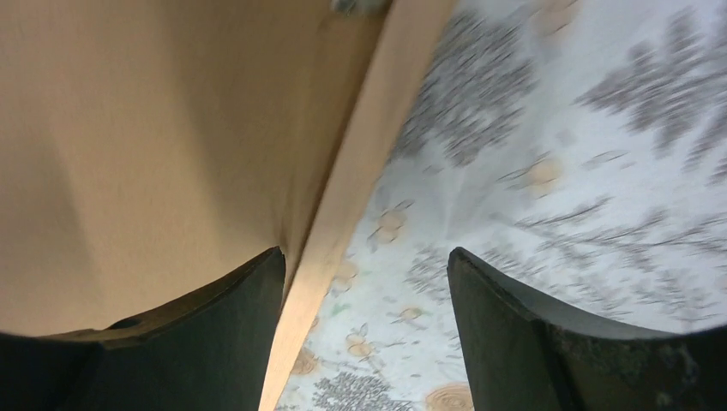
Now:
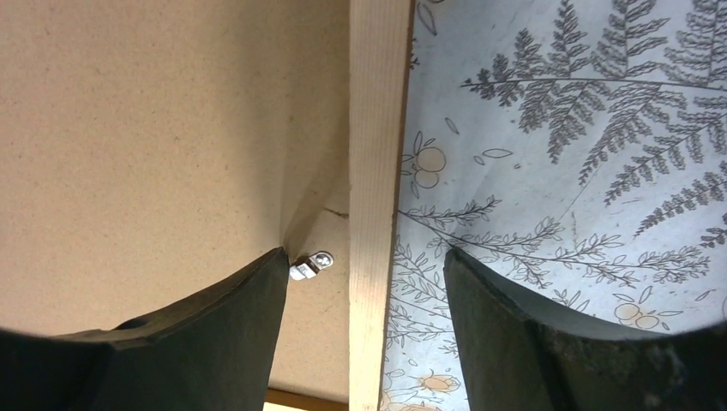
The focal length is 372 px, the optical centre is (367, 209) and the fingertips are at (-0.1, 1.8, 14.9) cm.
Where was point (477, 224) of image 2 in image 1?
[588, 222]
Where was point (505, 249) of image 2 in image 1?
[614, 241]
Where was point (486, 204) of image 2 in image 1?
[596, 203]
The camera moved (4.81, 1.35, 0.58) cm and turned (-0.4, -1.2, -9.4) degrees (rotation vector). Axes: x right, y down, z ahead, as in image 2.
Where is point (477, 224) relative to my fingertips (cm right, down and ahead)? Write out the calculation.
Same point in image 1: (588, 222)
Lens distortion: small
Corrected for the turn = (588, 222) rotated by (0.4, 1.2, 9.4) degrees = (594, 257)
Parallax in x = 594 − 477 = 117 px
Pixels from centre = 594 − 367 = 227 px
Depth = (focal length × move right − pixels from centre × move ahead) / parallax = (372 × 4.81 − 227 × 0.58) / 117 = (1789.32 − 131.66) / 117 = 1657.66 / 117 = 14.2 cm
Right of the camera = (x − centre x) × depth / focal length = (477 − 367) × 14.2 / 372 = 4.2 cm
Down from the camera = (y − centre y) × depth / focal length = (224 − 209) × 14.2 / 372 = 0.6 cm
Offset = (right, down, depth) − fingertips = (4.2, 0.6, 14.2) − (-0.1, 1.8, 14.9) = (4.3, -1.2, -0.7) cm
Is that point where the fingertips would close? maybe
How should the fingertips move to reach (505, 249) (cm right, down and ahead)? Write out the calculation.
Same point in image 1: (614, 241)
Lens distortion: small
Corrected for the turn = (614, 241) rotated by (0.4, 1.2, 9.4) degrees = (617, 280)
Parallax in x = 617 − 505 = 112 px
Pixels from centre = 617 − 367 = 250 px
Depth = (focal length × move right − pixels from centre × move ahead) / parallax = (372 × 4.81 − 250 × 0.58) / 112 = (1789.32 − 145) / 112 = 1644.32 / 112 = 14.7 cm
Right of the camera = (x − centre x) × depth / focal length = (505 − 367) × 14.7 / 372 = 5.5 cm
Down from the camera = (y − centre y) × depth / focal length = (249 − 209) × 14.7 / 372 = 1.6 cm
Offset = (right, down, depth) − fingertips = (5.5, 1.6, 14.7) − (-0.1, 1.8, 14.9) = (5.6, -0.2, -0.2) cm
Is that point where the fingertips would close? no
